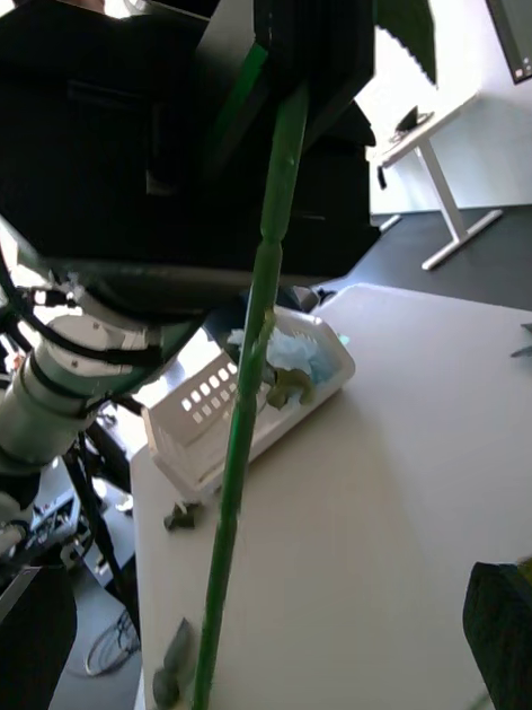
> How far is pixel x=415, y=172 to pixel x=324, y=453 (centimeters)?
304 cm
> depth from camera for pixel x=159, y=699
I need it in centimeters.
48 cm
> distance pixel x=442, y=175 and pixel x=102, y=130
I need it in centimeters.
278 cm
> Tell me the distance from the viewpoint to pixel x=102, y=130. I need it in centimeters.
11 cm
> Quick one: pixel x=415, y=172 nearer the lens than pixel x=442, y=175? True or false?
false
